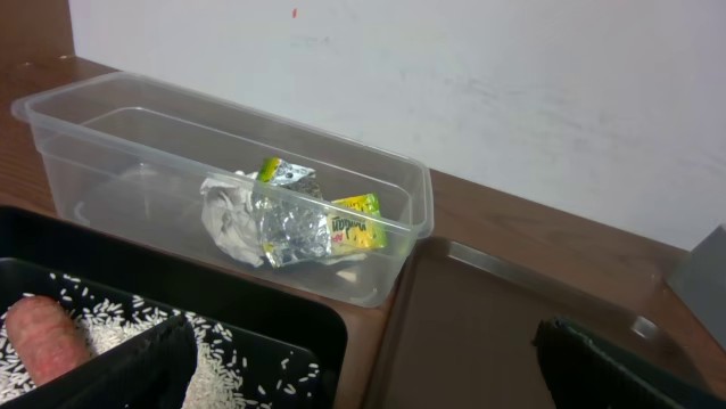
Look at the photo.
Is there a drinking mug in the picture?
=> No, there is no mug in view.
Pick the nearer of the spot at (511, 385) and the spot at (43, 341). Answer in JSON.
=> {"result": "spot at (43, 341)"}
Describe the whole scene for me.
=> A clear plastic container holding crumpled foil and shiny wrappers sits on a brown wooden surface against a white wall. In front of it is a black tray with white rice-like grains and a reddish, sausage-shaped object, and to the right is an empty brown tray. Dark gripper fingers reach in from the bottom of the view.
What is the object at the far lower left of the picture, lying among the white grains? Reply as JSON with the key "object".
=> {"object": "reddish, sausage-shaped object"}
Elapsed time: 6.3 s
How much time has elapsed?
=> The elapsed time is 6.3 s.
